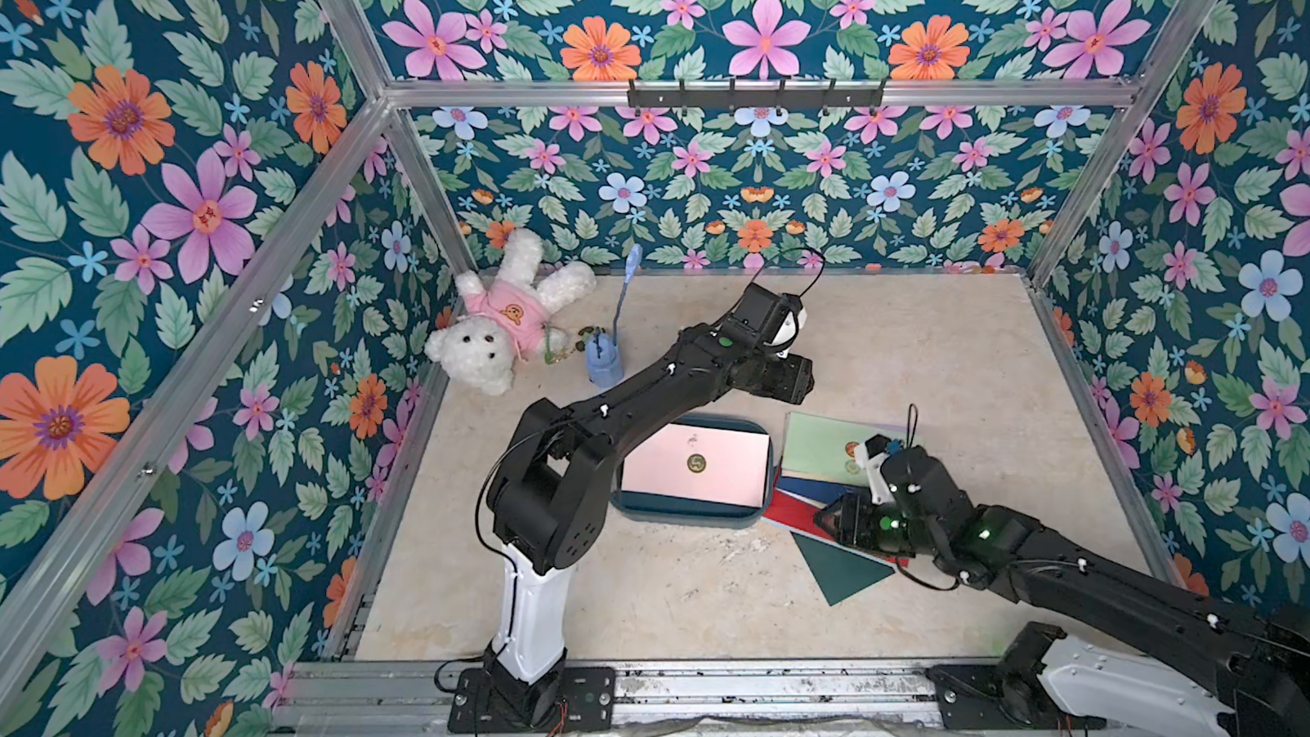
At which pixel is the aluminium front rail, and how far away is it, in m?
(338, 725), 0.771 m
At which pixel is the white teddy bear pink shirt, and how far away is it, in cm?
(499, 323), 103.2 cm
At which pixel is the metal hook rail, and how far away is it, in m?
(681, 99), 0.933 m
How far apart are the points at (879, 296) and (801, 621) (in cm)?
63.6
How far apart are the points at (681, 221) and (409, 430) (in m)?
0.625
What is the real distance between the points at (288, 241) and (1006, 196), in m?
1.145
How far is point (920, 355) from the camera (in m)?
1.096
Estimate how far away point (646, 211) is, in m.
1.149
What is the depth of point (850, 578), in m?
0.849
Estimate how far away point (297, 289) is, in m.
0.792
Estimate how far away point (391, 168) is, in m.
1.012
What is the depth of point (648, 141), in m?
1.036
